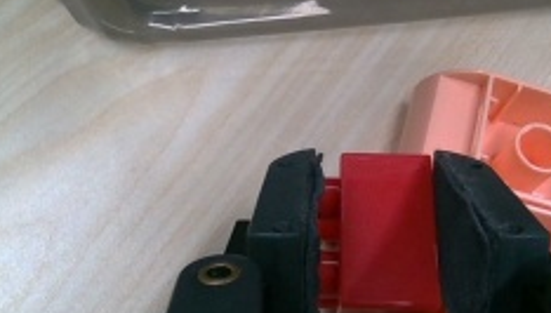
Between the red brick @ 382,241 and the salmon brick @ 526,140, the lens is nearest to the red brick.
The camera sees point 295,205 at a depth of 81 millimetres.
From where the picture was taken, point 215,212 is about 135 millimetres away.
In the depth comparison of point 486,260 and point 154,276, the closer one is point 486,260.
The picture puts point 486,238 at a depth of 70 millimetres.
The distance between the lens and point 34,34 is 159 millimetres.
